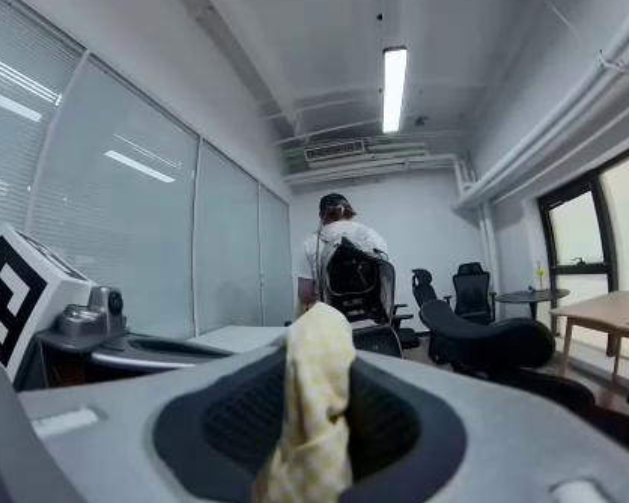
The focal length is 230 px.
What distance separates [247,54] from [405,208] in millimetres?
3350

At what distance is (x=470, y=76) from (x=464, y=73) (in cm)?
12.0

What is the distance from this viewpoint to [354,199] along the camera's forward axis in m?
4.114

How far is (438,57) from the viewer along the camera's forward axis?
2.024 metres

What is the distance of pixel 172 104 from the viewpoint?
148.2 cm

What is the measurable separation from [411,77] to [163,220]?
3286mm

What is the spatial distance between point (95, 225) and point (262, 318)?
2.155 metres

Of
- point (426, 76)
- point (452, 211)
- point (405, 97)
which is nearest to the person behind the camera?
point (426, 76)

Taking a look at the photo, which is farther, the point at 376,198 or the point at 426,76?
the point at 376,198

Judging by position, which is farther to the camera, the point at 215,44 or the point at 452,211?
the point at 452,211

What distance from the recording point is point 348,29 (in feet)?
5.973

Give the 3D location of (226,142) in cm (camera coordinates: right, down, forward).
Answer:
(-97.7, -120.7, 226.5)

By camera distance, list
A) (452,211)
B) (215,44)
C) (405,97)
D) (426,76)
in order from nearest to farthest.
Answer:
(215,44) → (426,76) → (405,97) → (452,211)

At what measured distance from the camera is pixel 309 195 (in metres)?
4.274

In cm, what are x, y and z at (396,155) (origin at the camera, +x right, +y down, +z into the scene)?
(137.2, -157.4, 348.7)

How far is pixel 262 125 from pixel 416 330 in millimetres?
4190

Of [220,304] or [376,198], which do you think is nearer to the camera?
[220,304]

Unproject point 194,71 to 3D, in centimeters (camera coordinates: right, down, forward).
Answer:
(-116.9, -175.2, 169.0)

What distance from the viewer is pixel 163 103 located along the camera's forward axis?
53.52 inches

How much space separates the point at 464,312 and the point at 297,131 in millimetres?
3724

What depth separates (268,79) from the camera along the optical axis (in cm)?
239.5

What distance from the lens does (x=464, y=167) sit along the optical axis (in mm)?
3340

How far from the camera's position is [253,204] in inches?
111.66
